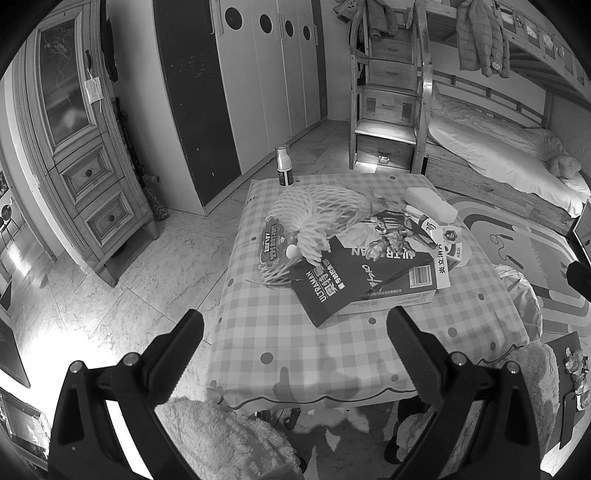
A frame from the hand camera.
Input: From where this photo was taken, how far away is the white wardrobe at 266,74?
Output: 48.7 inches
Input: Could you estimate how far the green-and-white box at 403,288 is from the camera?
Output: 10.0 inches
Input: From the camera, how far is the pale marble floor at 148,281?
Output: 35.5 inches
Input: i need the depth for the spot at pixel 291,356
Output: 9.4 inches
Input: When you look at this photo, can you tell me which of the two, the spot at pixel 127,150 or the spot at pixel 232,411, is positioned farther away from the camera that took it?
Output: the spot at pixel 127,150
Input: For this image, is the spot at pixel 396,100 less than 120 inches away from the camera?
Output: yes
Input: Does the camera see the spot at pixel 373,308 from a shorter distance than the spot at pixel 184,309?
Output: yes
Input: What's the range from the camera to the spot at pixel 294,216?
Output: 10.6 inches
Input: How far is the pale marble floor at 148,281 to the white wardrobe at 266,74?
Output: 58.9 inches
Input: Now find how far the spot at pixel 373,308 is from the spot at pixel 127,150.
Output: 56.3 inches
